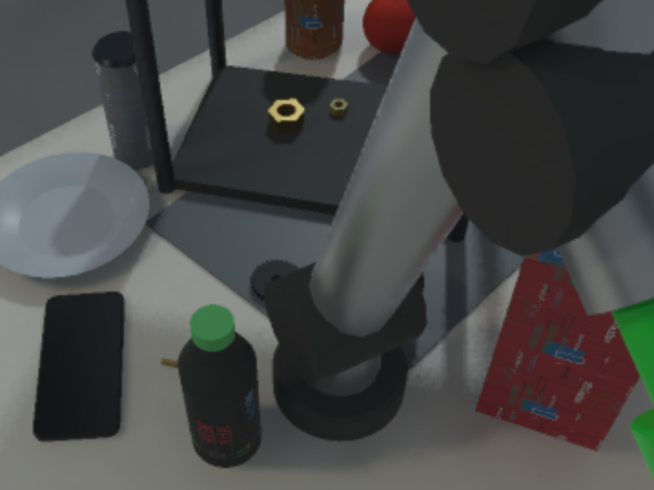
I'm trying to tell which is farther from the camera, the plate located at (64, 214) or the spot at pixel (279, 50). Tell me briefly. Probably the spot at pixel (279, 50).
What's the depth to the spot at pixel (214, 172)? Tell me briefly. Somewhere near 34.4 inches.
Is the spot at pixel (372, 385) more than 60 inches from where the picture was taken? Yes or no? no
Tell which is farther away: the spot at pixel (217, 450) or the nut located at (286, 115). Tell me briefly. It's the nut located at (286, 115).
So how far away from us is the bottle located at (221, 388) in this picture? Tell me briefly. Depth: 23.3 inches.
